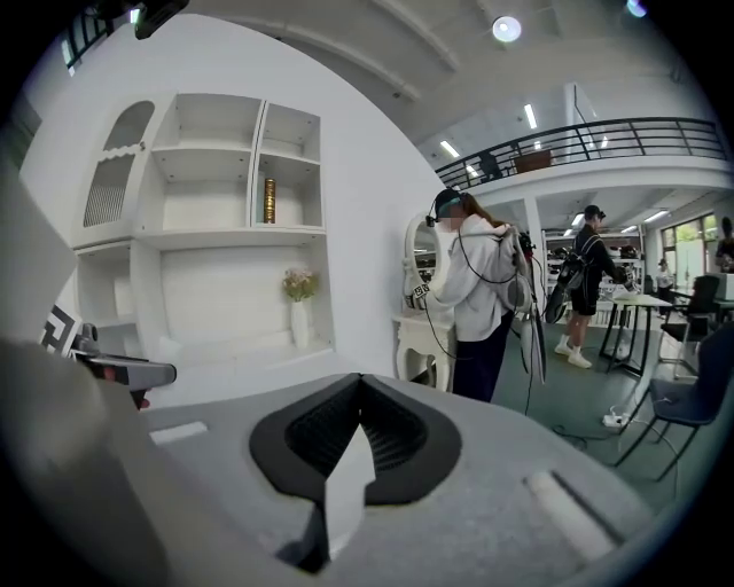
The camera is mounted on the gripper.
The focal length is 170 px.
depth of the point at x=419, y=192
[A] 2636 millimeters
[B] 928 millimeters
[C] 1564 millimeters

C

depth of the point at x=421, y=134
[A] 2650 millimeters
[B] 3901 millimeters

B

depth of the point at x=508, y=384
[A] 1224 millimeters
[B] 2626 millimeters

A

